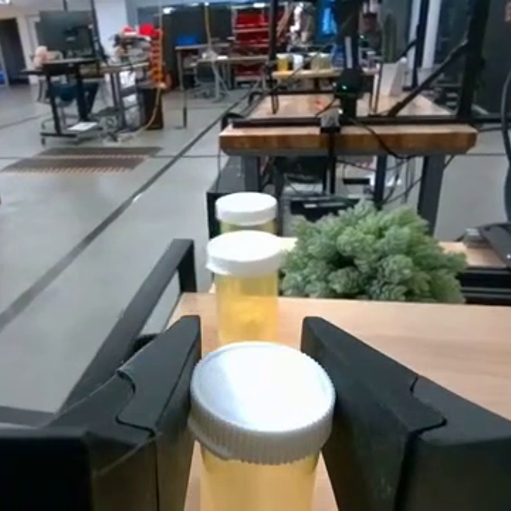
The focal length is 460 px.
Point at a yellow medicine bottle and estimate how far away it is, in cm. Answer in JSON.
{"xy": [244, 250], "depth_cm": 15.8}
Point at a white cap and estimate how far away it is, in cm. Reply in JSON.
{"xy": [260, 388], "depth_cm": 8.3}
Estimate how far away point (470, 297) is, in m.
0.47
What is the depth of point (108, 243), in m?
2.77
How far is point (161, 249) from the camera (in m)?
2.67
